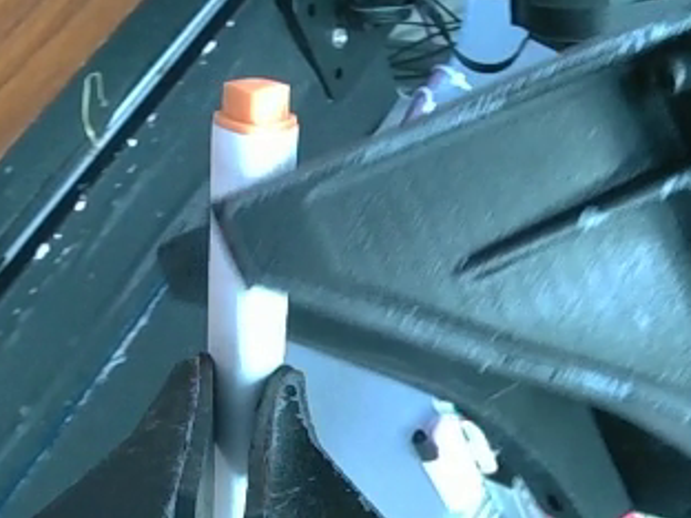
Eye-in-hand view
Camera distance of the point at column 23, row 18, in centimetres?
28.8 cm or so.
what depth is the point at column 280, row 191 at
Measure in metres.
That's 0.121 m.
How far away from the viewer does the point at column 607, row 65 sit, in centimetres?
I'd estimate 13.2 cm.
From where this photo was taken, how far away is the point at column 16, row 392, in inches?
I'd say 12.7 in.
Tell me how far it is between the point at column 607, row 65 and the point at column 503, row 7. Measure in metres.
~0.444 m
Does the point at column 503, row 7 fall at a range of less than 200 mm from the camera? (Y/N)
N
